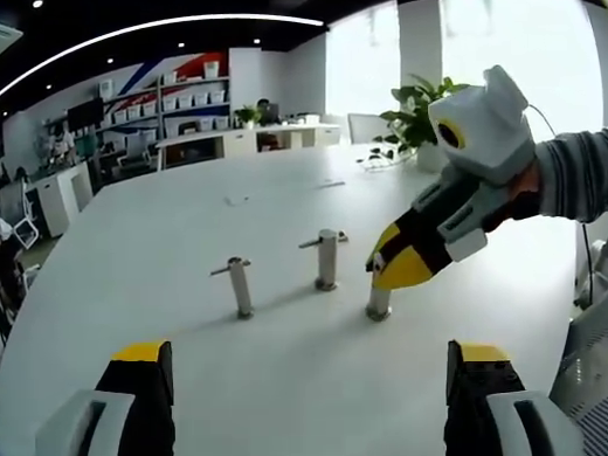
[request] What distance separates the spot at pixel x=299, y=333 from the camera? Reply in plain English.
[reply] Close to 21.0 centimetres.
[request] How much distance separates the camera from the spot at pixel x=294, y=388? Reply in plain English.
[reply] That's 15.9 centimetres.
[request] how far is it the spot at pixel x=165, y=136 to the spot at pixel x=294, y=388
Reply in plain English.
[reply] Best guess: 513.5 centimetres.
[request] Please determine how far apart the spot at pixel x=299, y=333 and the spot at pixel x=140, y=186 are. Reply in plain English.
[reply] Estimated: 77.2 centimetres.
[request] Of the spot at pixel x=165, y=136 and the spot at pixel x=482, y=110, which one is farther from the camera? Reply in plain English.
[reply] the spot at pixel x=165, y=136
[request] From this vantage point, how far off is the spot at pixel x=140, y=186? Reply in plain English.
[reply] 70.0 centimetres.
[request] Please report the distance between the lens and the spot at pixel x=111, y=209. Reply in plain English.
[reply] Approximately 52.0 centimetres.
